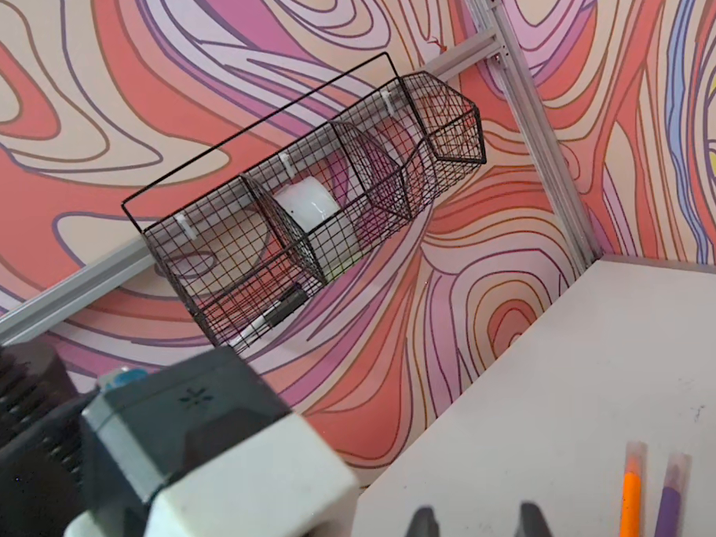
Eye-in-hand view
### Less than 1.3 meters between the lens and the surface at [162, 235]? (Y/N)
Y

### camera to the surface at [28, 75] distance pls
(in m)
Roughly 0.601 meters.

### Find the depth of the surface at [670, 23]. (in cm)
Approximately 53.9 centimeters.

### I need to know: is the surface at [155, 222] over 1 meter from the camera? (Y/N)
N

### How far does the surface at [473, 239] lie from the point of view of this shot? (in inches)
I'd estimate 31.1 inches.

